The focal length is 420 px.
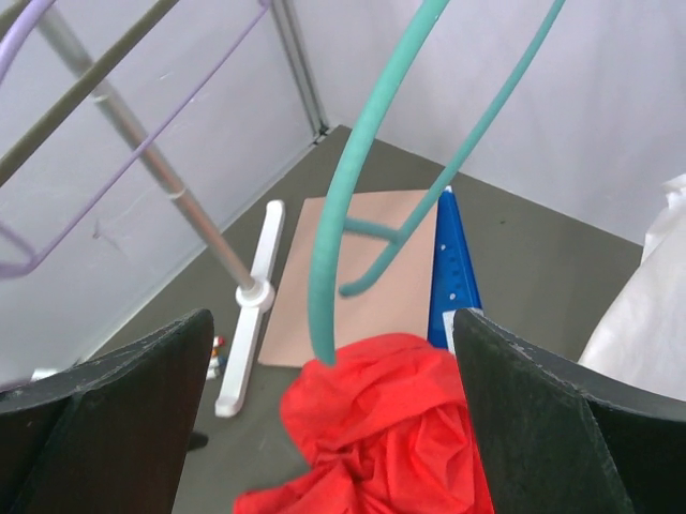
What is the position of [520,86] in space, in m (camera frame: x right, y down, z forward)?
(0.230, -0.226, 0.540)

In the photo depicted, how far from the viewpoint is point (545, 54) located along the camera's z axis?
0.489 m

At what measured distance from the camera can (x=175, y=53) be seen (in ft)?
2.065

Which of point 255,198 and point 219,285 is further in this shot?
point 255,198

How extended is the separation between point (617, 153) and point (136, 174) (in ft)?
2.280

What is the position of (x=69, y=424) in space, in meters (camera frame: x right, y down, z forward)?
(-0.046, 0.027, 0.069)

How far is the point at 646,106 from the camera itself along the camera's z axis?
456 mm

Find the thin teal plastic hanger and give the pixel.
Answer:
[345, 182]

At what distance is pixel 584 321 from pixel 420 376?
252 millimetres

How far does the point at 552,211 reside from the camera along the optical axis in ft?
2.131

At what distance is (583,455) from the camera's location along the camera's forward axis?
0.070 meters

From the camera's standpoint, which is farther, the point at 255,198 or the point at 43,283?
the point at 255,198

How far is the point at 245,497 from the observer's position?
49.1 centimetres

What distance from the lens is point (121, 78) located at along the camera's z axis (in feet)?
1.941

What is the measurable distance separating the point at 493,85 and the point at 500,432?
56.4 centimetres

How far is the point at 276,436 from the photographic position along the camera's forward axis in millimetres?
546

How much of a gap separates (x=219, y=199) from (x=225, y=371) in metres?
0.369

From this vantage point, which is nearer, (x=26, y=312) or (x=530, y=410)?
(x=530, y=410)
